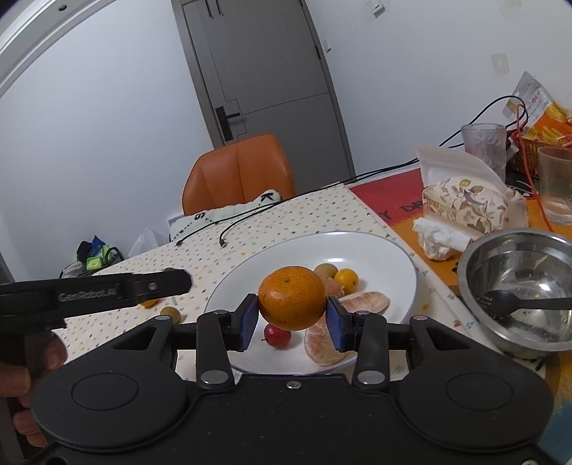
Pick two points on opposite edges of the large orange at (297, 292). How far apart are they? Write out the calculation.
Real size: about 3.7 cm
Endpoints: (271, 324), (315, 272)
Size in the image = sqrt((315 - 271)^2 + (324 - 272)^2) = 68 px
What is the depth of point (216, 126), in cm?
161.2
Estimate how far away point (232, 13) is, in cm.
130.8
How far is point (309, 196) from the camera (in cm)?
60.5
